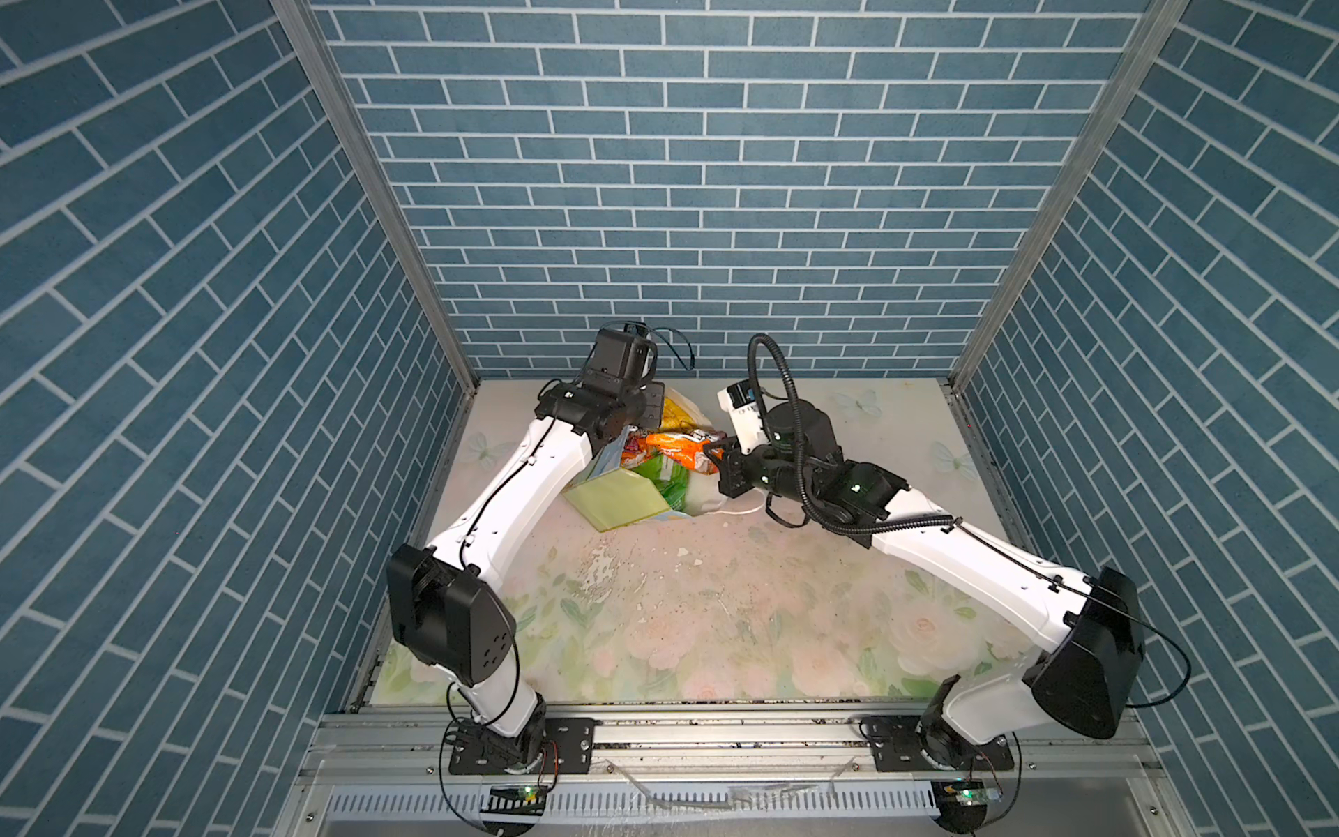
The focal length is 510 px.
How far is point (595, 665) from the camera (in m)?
0.83
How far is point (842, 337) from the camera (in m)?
1.19
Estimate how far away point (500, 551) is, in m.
0.47
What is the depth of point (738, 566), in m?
0.94
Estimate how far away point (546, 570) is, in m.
0.94
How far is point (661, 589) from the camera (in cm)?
91.4
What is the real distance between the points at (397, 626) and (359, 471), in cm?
51.1
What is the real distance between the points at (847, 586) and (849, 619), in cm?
5.9
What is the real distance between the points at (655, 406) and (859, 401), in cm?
64.7
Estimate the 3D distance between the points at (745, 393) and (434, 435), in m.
0.81
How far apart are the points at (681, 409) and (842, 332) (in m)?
0.49
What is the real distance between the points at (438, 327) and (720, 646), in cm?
89.3
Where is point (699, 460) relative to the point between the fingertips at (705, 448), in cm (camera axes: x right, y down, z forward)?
-0.9, 1.9, 0.2
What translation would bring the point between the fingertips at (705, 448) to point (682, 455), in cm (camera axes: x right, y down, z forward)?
-3.4, 1.1, -0.4
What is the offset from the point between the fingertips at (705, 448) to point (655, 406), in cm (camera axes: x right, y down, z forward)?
-7.2, -6.1, -1.6
